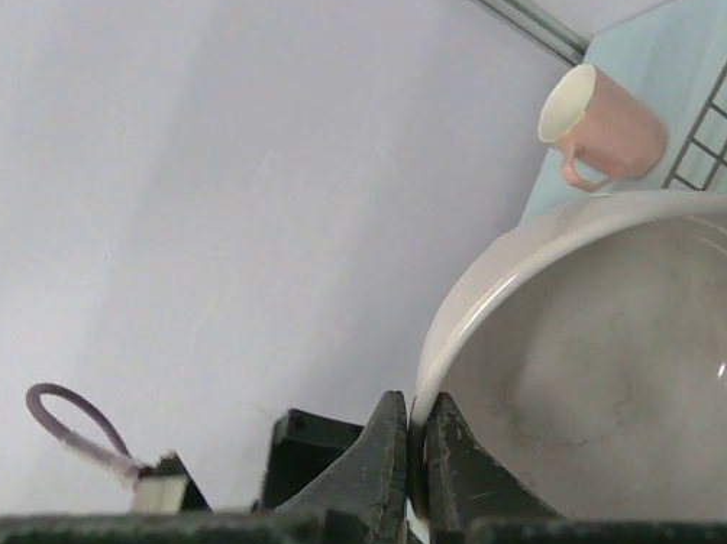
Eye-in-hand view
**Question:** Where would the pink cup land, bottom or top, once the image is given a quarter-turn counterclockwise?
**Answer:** top

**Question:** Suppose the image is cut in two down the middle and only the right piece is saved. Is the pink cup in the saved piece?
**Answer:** yes

